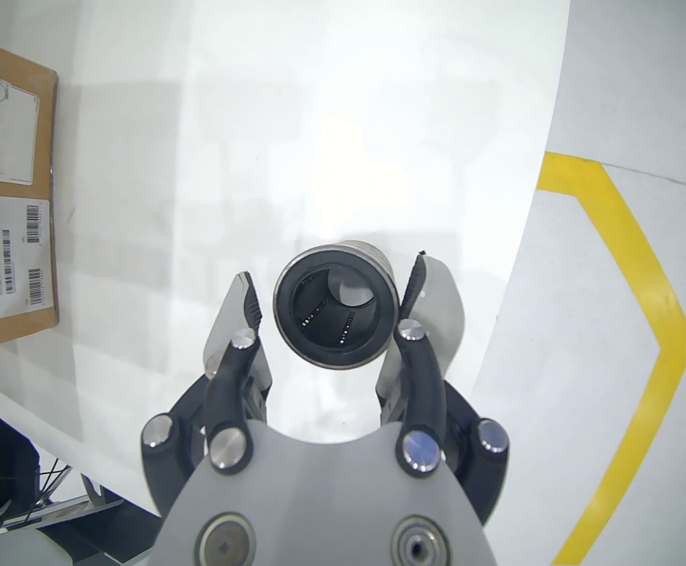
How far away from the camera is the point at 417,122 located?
0.479 ft

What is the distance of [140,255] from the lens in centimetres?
20.3

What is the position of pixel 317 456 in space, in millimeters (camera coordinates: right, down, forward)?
(-4, 43, 57)

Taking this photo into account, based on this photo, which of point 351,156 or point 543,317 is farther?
point 543,317

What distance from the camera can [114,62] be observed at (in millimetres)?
183

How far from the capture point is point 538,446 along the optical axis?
72.7cm

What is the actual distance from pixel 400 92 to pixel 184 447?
19.0 cm

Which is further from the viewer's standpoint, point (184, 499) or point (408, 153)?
point (408, 153)

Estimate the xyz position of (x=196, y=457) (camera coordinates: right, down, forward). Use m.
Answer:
(-0.039, 0.053, 0.070)

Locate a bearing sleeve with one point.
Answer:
(335, 305)

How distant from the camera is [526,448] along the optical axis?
736 mm

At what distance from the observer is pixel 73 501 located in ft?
2.592

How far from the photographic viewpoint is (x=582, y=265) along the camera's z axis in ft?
2.138

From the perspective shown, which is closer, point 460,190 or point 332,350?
point 332,350

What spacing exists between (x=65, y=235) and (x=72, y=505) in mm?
1285

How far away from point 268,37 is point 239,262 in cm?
14.9

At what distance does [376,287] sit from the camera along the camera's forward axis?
9.5 cm

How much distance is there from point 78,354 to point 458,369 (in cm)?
33.9
